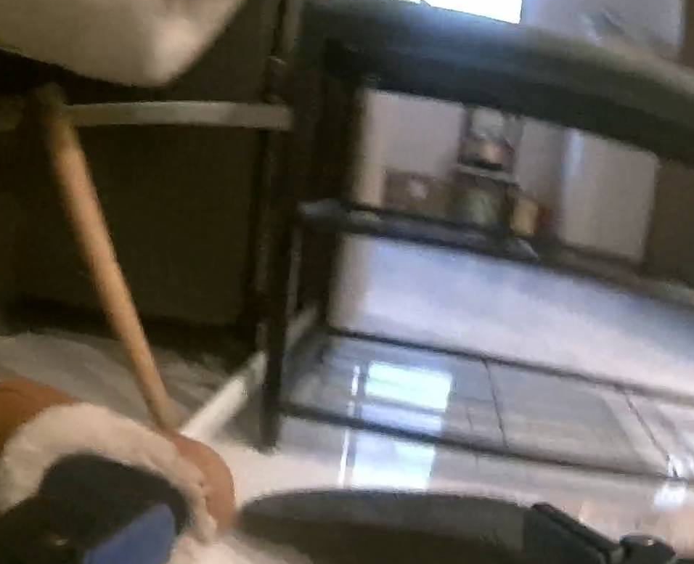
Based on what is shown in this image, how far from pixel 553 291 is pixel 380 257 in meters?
0.703

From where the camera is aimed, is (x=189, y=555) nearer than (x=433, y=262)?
Yes

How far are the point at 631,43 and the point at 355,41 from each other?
3.025 metres

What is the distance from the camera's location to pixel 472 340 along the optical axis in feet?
3.858

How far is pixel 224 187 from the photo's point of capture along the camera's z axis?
0.687m

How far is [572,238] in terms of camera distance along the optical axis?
2.773 m

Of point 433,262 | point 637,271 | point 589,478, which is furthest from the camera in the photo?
point 433,262

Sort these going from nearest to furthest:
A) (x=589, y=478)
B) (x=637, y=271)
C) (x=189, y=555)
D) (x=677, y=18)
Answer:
(x=189, y=555) → (x=589, y=478) → (x=637, y=271) → (x=677, y=18)

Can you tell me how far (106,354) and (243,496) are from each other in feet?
1.393

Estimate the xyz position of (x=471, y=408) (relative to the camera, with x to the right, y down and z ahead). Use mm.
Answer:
(186, 184, 767)

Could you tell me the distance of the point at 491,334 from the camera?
1.237 meters

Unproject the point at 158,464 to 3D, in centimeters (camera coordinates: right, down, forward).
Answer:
(-14.6, 13.6, 37.8)

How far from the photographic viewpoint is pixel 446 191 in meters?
3.158

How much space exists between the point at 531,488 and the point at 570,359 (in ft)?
2.113

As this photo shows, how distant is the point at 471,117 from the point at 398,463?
3.077 meters

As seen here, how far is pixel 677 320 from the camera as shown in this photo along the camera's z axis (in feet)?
6.471

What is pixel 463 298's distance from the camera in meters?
1.595

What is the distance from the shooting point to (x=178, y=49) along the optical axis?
0.475 meters

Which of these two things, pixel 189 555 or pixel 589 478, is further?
pixel 589 478

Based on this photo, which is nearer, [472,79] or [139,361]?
[139,361]

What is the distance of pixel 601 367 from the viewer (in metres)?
1.128

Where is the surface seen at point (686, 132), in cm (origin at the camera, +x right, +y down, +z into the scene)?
(39.6, -19.5, 53.0)

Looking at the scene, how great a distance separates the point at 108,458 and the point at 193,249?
0.392 meters
